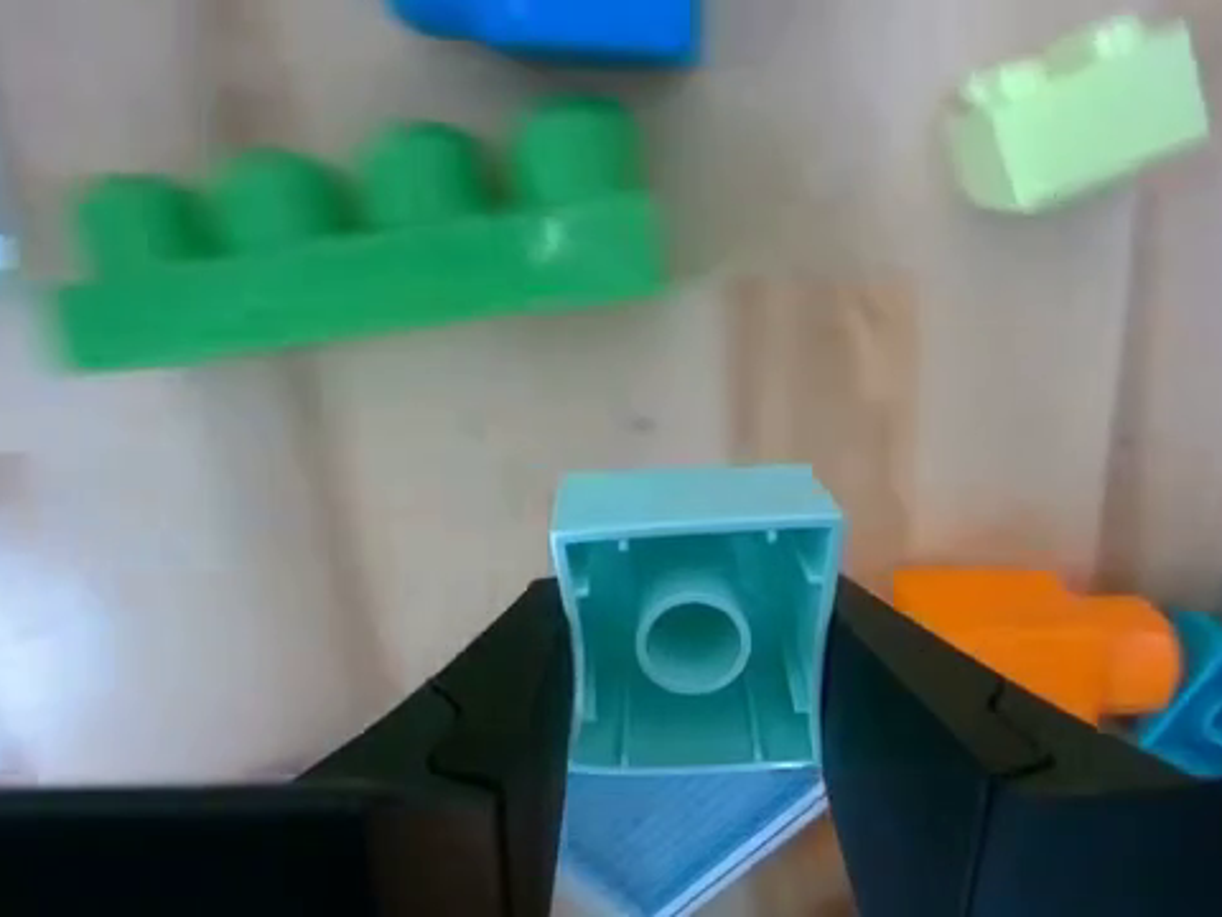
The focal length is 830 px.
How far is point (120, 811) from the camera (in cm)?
3.5
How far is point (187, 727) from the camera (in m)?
0.23
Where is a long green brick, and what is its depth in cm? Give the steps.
Pixel: (283, 263)
Opposite edges: (65, 287), (645, 191)
Size in the image = sqrt((645 - 65)^2 + (287 - 191)^2) = 588 px
True size ≈ 11.6 cm
Distance = focal length * true size / size in the image = 830 * 11.6 / 588 = 16.4 cm
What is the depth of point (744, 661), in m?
0.10
